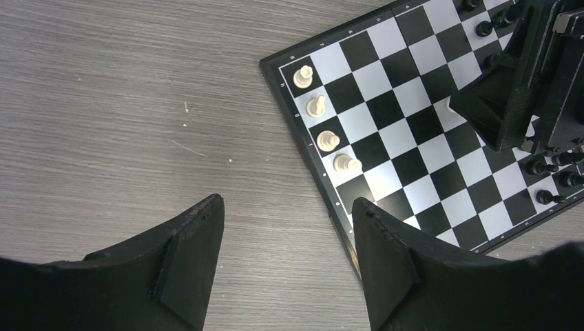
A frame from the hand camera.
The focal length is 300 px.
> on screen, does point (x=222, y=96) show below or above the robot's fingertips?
Above.
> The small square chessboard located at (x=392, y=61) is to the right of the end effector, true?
Yes.
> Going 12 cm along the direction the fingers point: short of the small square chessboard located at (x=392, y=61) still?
Yes.
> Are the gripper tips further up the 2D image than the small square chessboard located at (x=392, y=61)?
No.
